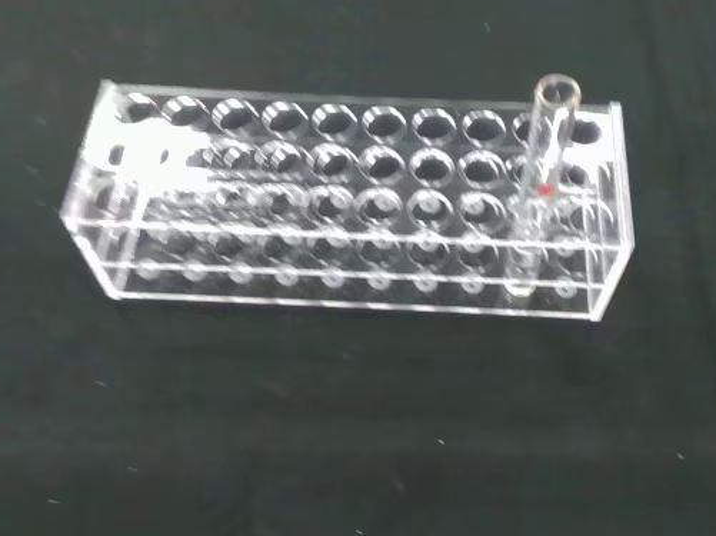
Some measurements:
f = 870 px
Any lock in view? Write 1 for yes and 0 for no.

0

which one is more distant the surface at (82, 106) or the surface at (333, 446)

Farther: the surface at (82, 106)

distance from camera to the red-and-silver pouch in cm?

I don't see the red-and-silver pouch anywhere in the frame.

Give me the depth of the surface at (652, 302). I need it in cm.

Maybe 43.8cm.

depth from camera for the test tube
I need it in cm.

Roughly 36.1cm.

